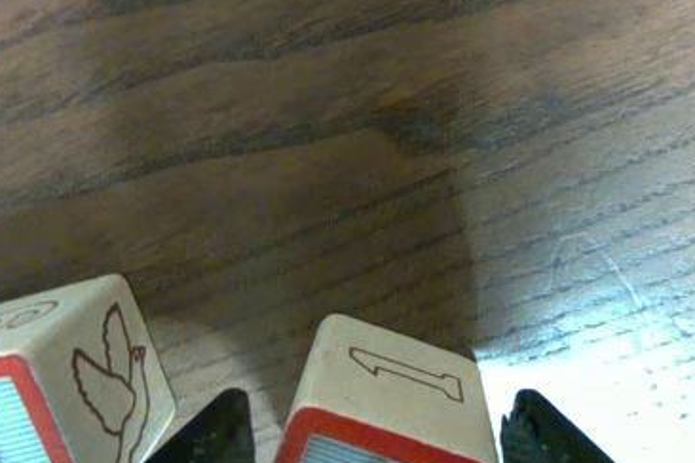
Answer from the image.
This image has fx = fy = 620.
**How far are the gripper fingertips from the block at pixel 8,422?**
About 5.1 centimetres

